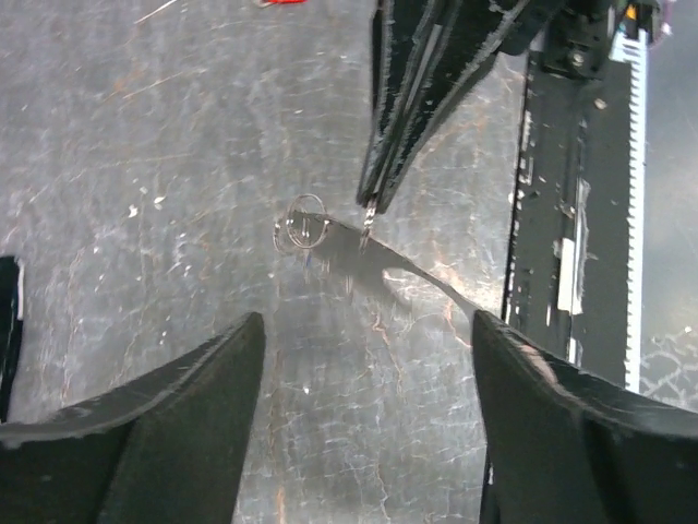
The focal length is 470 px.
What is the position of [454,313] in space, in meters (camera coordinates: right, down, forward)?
(0.096, 0.047, 0.423)

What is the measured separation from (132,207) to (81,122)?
104 millimetres

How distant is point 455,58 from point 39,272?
422 mm

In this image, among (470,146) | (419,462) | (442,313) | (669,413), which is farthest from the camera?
(470,146)

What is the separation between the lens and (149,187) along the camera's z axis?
0.447 metres

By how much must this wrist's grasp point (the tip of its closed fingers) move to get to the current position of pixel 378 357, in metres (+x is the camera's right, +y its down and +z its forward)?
(0.021, 0.064, 0.262)

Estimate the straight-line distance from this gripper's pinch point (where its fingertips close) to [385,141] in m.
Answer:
0.059

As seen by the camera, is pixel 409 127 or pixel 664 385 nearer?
pixel 409 127

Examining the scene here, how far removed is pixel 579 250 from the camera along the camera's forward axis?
1.440 feet

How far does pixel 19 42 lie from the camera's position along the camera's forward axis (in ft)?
1.587

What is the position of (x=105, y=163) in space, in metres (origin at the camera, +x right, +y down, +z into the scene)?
(-0.228, -0.093, 0.452)

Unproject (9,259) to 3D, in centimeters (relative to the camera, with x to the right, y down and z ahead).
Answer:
(-28.8, -0.2, 41.1)

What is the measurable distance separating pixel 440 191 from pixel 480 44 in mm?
326

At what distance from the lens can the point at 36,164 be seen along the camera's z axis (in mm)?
450

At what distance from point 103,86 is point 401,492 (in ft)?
1.539

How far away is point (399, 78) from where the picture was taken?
142 millimetres

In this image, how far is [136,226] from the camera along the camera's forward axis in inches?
17.17

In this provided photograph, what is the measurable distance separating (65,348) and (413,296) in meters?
0.301

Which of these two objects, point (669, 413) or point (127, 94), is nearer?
point (669, 413)

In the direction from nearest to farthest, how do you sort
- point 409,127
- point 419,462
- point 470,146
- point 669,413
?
1. point 669,413
2. point 409,127
3. point 419,462
4. point 470,146

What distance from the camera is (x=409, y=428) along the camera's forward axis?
0.396 meters

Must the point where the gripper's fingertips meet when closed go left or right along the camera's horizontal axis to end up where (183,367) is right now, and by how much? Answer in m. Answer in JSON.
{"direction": "left", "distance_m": 0.041}

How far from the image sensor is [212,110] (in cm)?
46.9

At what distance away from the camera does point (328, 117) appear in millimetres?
471

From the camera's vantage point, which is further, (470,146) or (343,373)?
(470,146)

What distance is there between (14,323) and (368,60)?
405 mm

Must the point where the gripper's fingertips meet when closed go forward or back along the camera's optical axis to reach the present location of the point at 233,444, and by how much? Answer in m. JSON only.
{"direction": "back", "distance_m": 0.032}
